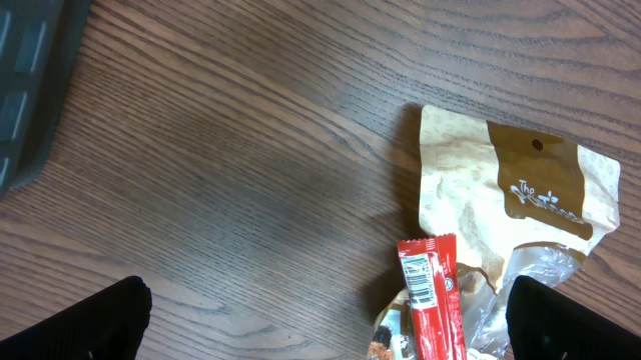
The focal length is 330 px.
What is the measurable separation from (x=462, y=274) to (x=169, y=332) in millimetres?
215

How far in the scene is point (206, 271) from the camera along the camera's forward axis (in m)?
0.234

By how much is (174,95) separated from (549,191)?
237 millimetres

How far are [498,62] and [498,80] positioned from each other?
0.011 meters

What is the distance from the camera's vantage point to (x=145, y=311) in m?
0.092

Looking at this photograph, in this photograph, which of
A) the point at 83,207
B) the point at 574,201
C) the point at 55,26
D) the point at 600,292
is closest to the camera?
the point at 55,26

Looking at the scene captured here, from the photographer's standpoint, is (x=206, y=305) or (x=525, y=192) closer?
(x=525, y=192)

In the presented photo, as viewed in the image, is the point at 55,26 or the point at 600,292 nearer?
the point at 55,26

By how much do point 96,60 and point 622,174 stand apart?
0.362 metres

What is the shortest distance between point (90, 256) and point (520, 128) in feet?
1.020

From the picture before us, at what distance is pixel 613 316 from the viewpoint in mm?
255

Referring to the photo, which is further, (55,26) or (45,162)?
(45,162)

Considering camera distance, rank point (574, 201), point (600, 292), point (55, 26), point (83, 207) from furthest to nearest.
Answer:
point (600, 292)
point (83, 207)
point (574, 201)
point (55, 26)

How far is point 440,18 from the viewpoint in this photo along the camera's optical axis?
7.93 inches

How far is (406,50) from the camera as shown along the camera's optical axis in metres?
0.205

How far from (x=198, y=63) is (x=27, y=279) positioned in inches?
7.85

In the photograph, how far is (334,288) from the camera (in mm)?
240

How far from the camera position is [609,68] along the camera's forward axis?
0.697 ft

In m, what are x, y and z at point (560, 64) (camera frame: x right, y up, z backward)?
(0.156, 0.076, -0.211)

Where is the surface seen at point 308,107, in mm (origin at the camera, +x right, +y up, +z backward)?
(-8, 47, -210)

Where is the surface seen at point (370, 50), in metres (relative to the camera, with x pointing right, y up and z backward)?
(0.030, 0.082, -0.204)

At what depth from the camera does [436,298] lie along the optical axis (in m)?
0.191

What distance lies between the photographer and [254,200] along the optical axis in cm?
22.3
